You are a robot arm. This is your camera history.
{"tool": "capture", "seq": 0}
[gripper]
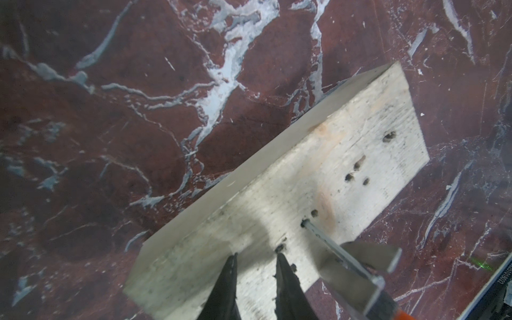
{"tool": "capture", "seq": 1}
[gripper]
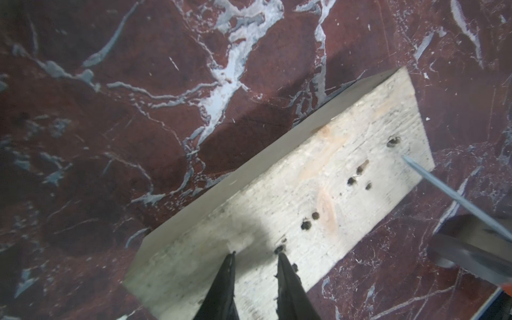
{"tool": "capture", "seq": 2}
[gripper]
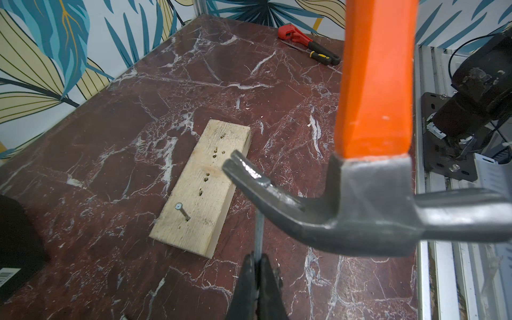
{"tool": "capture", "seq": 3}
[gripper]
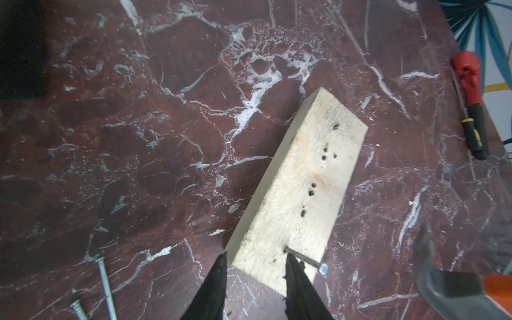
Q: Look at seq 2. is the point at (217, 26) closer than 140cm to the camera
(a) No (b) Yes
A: (b) Yes
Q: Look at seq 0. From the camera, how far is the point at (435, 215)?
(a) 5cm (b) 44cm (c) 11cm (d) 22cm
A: (d) 22cm
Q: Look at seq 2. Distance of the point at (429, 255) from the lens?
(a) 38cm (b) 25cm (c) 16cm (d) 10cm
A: (b) 25cm
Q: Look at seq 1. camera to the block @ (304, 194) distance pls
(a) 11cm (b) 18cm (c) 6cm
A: (a) 11cm
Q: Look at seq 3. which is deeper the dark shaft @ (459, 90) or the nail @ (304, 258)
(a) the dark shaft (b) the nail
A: (a) the dark shaft
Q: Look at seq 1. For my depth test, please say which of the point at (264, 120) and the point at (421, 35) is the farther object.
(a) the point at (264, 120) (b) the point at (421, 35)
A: (b) the point at (421, 35)
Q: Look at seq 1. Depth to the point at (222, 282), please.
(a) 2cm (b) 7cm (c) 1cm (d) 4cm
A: (b) 7cm
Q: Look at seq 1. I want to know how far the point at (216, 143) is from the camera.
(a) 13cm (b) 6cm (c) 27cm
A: (a) 13cm
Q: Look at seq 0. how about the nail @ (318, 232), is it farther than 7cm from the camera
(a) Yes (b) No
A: (a) Yes
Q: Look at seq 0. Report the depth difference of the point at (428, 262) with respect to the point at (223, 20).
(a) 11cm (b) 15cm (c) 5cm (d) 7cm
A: (a) 11cm
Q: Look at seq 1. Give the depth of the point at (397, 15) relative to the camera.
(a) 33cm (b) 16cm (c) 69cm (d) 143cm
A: (b) 16cm
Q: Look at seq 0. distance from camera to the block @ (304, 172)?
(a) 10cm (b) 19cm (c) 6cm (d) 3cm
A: (a) 10cm
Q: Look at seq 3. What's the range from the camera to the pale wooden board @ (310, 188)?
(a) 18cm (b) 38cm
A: (a) 18cm
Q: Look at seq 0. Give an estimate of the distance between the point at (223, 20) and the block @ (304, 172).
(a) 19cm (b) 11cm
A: (b) 11cm
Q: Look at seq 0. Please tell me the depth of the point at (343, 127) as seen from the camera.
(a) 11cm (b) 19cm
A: (a) 11cm
